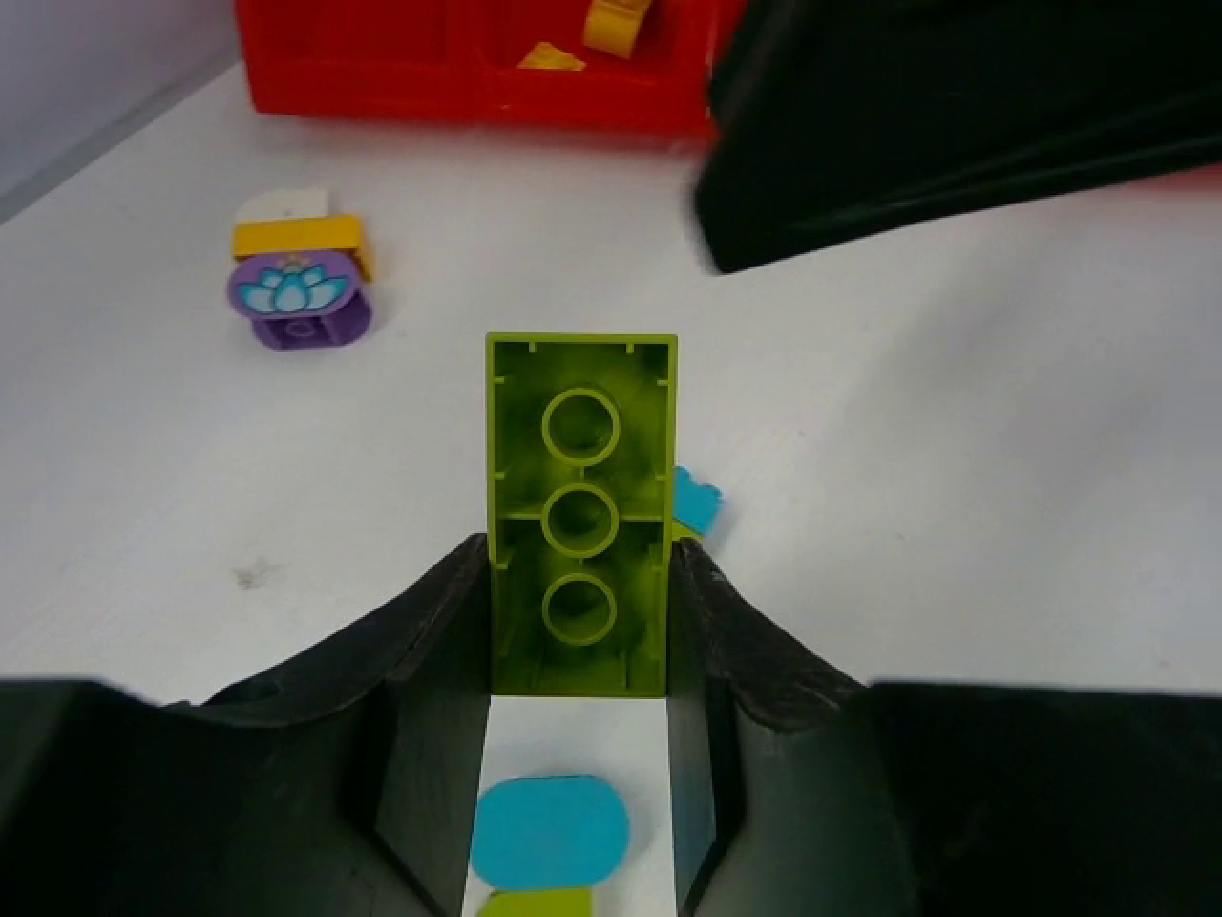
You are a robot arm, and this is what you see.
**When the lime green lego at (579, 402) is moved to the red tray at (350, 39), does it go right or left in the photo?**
left

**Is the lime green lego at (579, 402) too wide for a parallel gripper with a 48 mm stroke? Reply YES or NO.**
NO

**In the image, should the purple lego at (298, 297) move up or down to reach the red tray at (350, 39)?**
up

